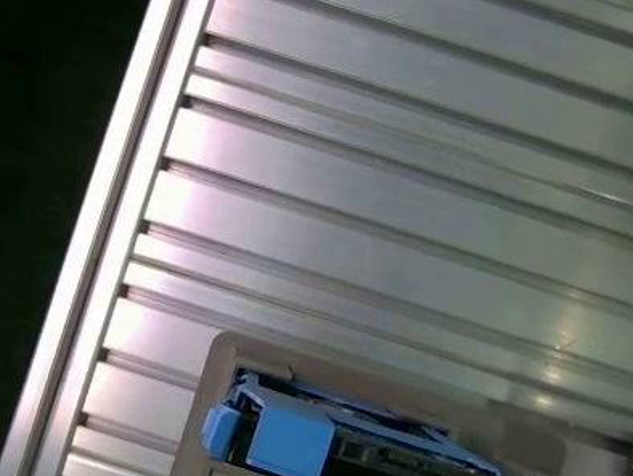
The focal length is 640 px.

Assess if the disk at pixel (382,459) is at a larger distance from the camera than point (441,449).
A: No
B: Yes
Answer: A
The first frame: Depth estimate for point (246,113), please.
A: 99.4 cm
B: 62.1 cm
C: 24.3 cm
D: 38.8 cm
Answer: D
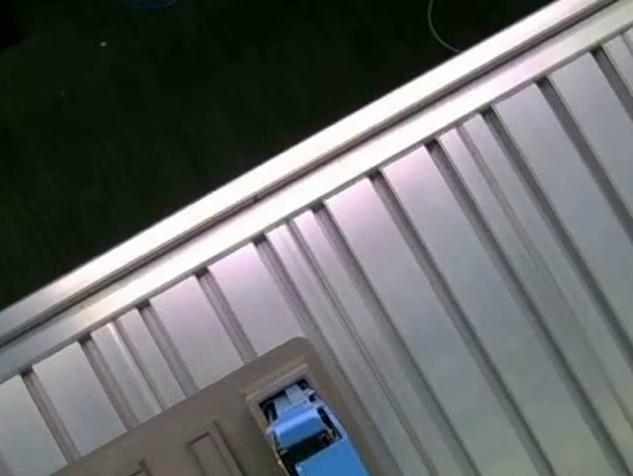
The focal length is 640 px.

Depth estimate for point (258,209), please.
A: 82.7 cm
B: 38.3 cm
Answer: B
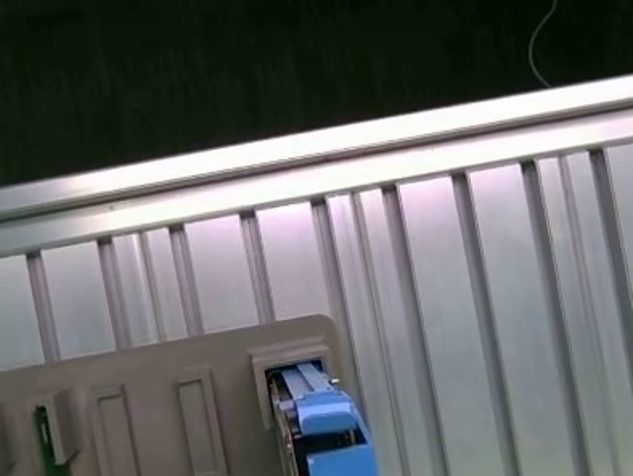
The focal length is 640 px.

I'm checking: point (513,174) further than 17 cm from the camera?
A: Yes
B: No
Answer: A
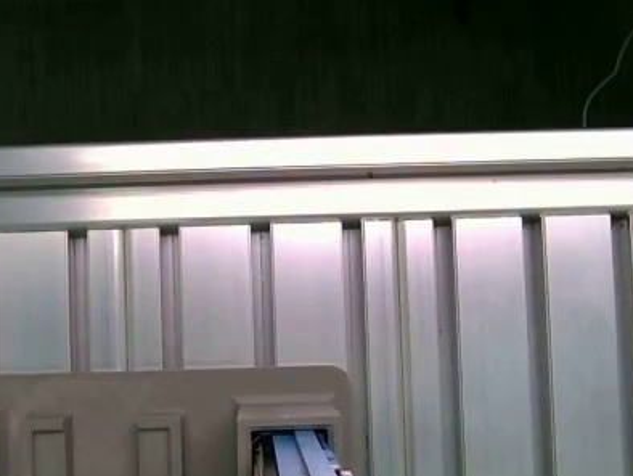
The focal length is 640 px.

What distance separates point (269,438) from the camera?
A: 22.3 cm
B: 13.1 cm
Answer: A
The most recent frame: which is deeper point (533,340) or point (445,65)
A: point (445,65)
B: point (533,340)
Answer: A
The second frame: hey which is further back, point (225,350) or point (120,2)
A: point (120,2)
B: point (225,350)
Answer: A
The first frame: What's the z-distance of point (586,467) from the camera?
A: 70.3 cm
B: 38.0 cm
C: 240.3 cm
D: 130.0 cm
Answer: B
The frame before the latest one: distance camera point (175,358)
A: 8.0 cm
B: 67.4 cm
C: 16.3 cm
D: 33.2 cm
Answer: D
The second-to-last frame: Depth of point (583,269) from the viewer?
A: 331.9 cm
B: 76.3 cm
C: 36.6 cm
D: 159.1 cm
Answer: C
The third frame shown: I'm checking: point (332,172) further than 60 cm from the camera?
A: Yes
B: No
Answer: B
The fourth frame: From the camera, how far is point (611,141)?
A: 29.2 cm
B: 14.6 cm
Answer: A
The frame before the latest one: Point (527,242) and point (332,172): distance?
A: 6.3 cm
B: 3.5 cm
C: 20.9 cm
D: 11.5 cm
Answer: D
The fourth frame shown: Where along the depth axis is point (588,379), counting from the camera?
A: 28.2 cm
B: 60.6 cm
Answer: A
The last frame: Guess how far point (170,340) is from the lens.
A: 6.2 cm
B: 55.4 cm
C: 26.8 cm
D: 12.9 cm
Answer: C
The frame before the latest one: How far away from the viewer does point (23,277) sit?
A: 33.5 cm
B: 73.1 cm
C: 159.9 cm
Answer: A
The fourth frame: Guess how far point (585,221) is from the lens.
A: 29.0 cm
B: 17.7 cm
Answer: A
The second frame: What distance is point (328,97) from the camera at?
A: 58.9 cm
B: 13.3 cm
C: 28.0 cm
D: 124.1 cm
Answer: D
